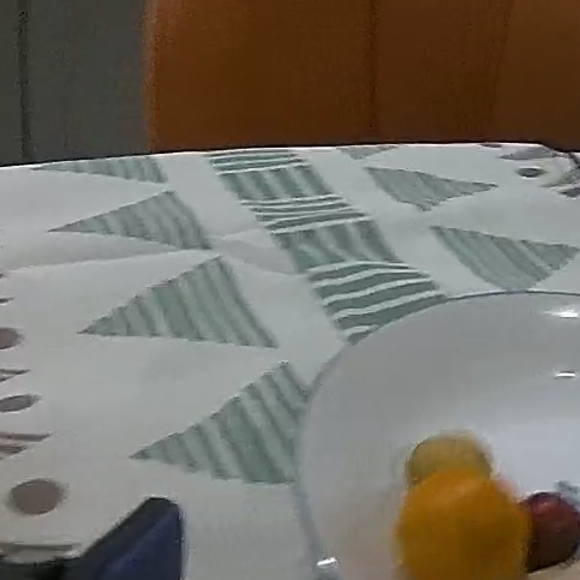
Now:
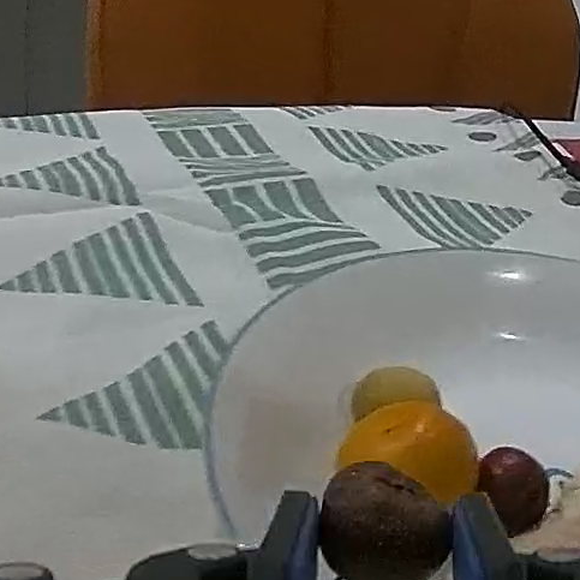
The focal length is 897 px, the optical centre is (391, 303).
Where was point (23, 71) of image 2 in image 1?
[68, 97]
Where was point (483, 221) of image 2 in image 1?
[534, 258]
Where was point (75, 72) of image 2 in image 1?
[129, 107]
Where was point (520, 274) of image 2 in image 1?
[573, 314]
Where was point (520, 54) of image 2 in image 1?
[560, 82]
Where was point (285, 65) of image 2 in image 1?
[334, 98]
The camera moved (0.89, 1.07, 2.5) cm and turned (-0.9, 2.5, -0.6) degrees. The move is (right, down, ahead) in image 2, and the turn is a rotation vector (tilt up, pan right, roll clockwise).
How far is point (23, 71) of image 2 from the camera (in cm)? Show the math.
In image 1: (68, 97)
Lens distortion: too large to triangulate
Depth by eye ≈ 151.7 cm
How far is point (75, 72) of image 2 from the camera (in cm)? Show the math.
In image 1: (129, 107)
Lens distortion: too large to triangulate
Depth by eye ≈ 156.9 cm
